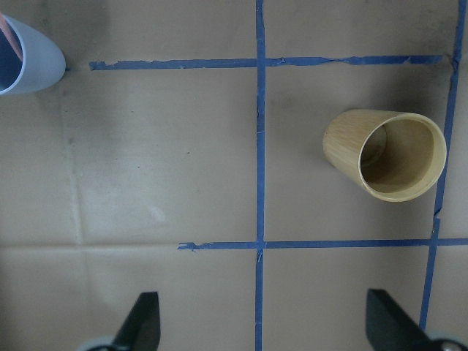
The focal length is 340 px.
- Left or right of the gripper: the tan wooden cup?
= right
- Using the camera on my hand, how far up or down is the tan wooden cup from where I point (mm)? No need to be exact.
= up 62
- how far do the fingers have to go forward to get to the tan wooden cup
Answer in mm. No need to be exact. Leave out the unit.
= 243
